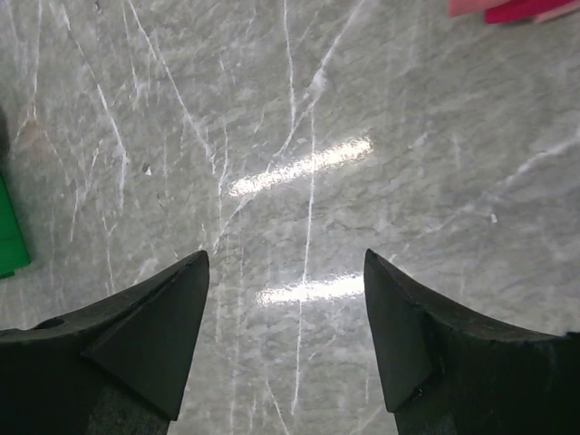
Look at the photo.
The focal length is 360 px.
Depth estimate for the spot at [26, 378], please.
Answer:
About 5.2 centimeters.
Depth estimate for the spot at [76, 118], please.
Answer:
About 46.1 centimeters.
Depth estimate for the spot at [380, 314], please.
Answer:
About 11.8 centimeters.
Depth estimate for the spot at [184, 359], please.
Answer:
About 11.8 centimeters.
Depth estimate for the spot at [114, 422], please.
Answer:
About 7.7 centimeters.
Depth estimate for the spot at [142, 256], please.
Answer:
About 45.4 centimeters.
